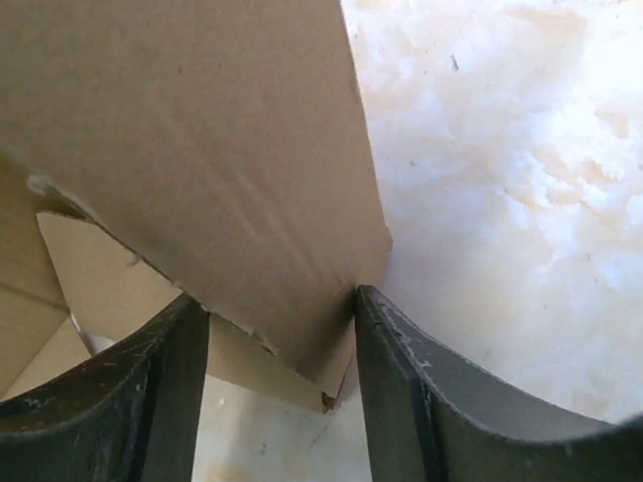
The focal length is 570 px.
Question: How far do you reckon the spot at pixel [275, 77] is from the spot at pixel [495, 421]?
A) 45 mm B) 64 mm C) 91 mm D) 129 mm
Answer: B) 64 mm

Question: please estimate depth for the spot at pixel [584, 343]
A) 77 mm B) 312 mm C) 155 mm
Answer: C) 155 mm

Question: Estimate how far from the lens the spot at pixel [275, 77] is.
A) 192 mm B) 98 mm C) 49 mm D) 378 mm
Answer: B) 98 mm

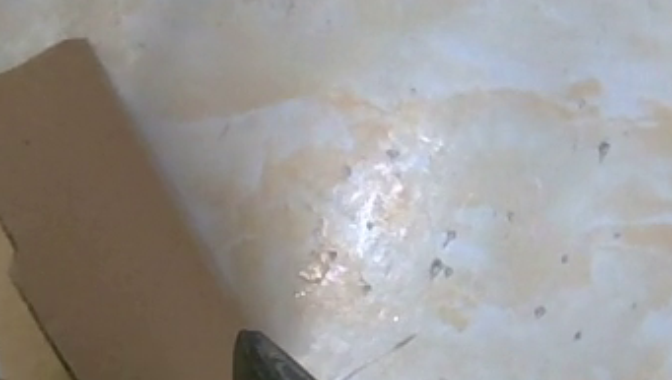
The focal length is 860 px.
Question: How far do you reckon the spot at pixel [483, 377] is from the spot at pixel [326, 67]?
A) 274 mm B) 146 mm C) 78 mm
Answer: C) 78 mm

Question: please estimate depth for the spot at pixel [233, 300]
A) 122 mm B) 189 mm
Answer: B) 189 mm

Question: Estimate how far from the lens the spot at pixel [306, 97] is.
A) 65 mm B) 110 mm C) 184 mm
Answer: C) 184 mm

